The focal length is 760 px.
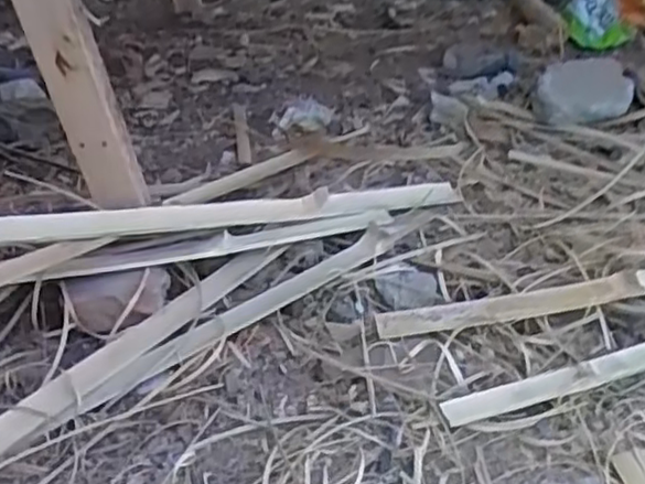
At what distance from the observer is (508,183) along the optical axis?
3.011ft

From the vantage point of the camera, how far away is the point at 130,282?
27.87 inches

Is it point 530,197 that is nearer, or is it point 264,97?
point 530,197

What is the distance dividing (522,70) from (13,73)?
760 mm

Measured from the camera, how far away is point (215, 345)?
674 mm

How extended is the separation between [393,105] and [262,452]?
65.2cm

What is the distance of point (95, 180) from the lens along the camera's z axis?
77.7 cm

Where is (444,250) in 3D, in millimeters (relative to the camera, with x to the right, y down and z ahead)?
(124, 9, 772)

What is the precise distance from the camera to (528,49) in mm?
1287

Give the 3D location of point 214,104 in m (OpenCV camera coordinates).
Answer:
(-0.161, -0.205, 1.132)

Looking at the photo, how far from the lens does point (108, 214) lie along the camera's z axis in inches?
27.14

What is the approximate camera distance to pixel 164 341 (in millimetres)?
684

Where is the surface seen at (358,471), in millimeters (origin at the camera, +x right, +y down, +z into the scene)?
(27, 171, 567)

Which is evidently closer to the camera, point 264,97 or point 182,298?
point 182,298

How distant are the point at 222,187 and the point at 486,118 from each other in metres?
0.387

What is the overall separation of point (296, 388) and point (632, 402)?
0.276 metres

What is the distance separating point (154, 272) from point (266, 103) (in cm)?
46.9

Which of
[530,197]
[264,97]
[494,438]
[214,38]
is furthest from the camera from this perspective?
[214,38]

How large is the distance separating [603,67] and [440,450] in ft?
2.210

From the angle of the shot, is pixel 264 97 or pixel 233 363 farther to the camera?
pixel 264 97

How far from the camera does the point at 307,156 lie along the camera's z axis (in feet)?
3.231

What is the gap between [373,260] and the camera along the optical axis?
744mm

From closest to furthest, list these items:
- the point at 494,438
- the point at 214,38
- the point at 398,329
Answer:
the point at 494,438 < the point at 398,329 < the point at 214,38
